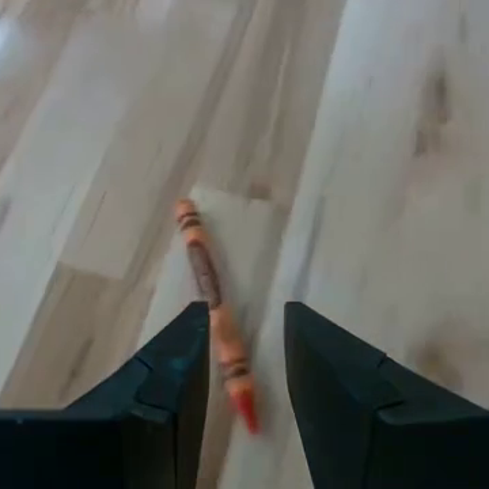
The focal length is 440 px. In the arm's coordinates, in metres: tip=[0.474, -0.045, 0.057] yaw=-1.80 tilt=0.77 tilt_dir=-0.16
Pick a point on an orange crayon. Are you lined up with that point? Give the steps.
Orange crayon: at (227, 341)
Where the gripper would land if it went straight down: (249, 362)
Error right in the image ≈ -0.008 m
Error up in the image ≈ 0.007 m
Image right, in the arm's axes = (cos(yaw), sin(yaw)) = (cos(-1.80), sin(-1.80)) = (-0.227, -0.974)
Image up, in the arm's axes = (-sin(yaw), cos(yaw)) = (0.974, -0.227)
Move = error right · image right + error up · image up = -0.008 · (-0.227, -0.974) + 0.007 · (0.974, -0.227) = (0.009, 0.006) m
Goal = tip + move = (0.474, -0.045) + (0.009, 0.006) = (0.483, -0.039) m
Length of the move = √(0.009² + 0.006²) = 0.011 m
Lined up (within 0.02 m)? 0.011 < 0.02, so yes
